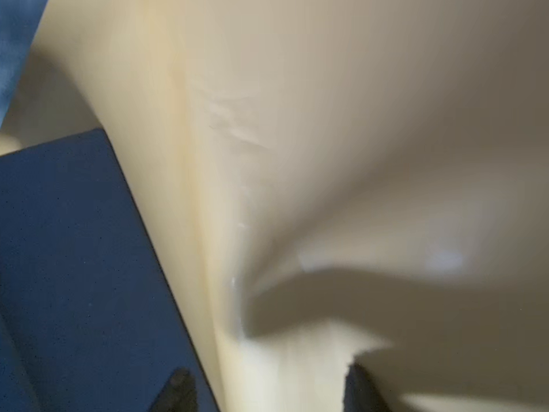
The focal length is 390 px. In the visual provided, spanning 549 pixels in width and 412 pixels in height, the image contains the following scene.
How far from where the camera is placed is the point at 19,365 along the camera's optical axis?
0.11 m

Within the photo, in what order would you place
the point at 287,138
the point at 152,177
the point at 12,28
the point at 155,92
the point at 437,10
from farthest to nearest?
the point at 12,28
the point at 152,177
the point at 155,92
the point at 287,138
the point at 437,10

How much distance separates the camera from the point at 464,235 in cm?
6.5

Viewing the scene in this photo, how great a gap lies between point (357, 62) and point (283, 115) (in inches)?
0.75

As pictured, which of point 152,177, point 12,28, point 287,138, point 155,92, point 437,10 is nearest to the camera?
point 437,10

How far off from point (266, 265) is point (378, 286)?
30 mm

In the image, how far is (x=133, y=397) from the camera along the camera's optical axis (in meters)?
0.13

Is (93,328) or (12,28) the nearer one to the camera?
(93,328)

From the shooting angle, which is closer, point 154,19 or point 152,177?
point 154,19

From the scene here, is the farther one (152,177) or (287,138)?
(152,177)

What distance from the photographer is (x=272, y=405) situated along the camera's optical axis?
122 millimetres

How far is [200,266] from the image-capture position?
0.403ft

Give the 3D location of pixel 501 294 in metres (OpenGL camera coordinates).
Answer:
(0.036, -0.013, -0.065)

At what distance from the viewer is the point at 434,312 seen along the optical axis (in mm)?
73

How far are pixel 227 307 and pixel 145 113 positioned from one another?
0.195 feet

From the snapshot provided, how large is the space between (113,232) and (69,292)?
0.86 inches

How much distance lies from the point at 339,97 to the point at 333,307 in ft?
0.14

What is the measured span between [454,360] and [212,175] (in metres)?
0.06

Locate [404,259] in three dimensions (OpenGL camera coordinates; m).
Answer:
(0.024, -0.009, -0.073)

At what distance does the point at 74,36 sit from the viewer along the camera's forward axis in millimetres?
122

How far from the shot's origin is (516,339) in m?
0.07

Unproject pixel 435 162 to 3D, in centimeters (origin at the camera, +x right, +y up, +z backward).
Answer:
(2.6, 0.7, -6.3)

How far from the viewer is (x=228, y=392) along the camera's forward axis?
0.14 meters
